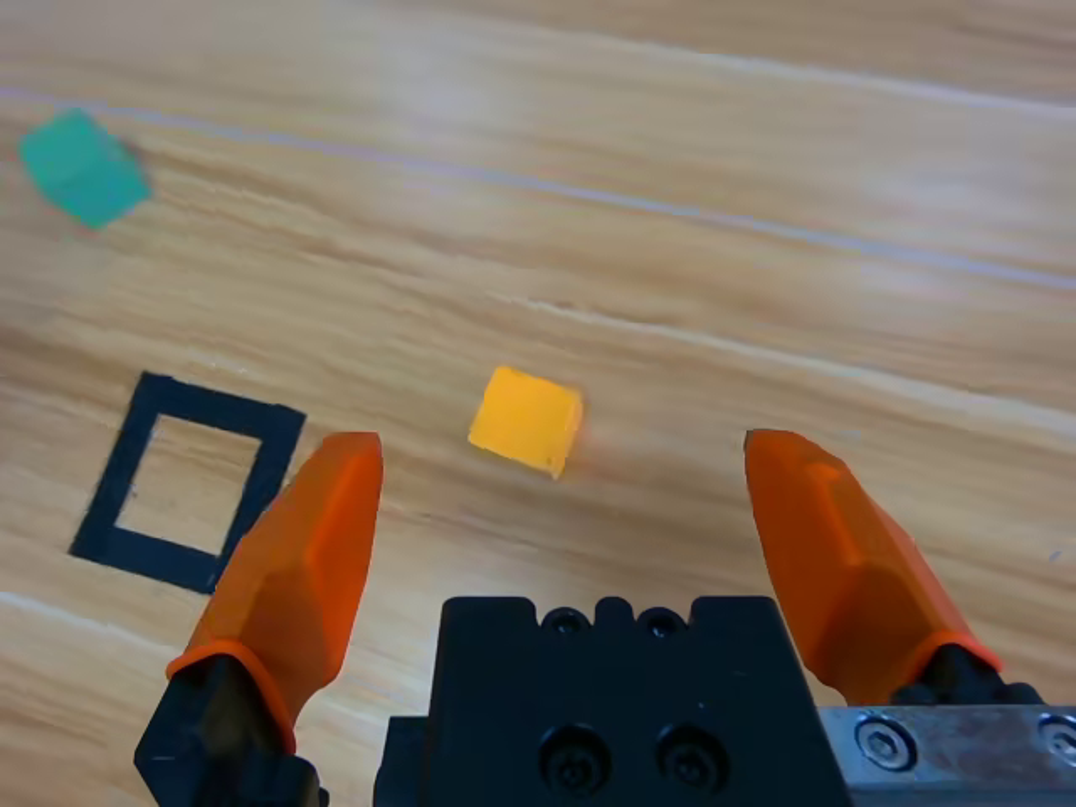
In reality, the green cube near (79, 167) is forty-nine millimetres wide.
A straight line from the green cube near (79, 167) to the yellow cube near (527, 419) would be two hundred eighty-four millimetres long.
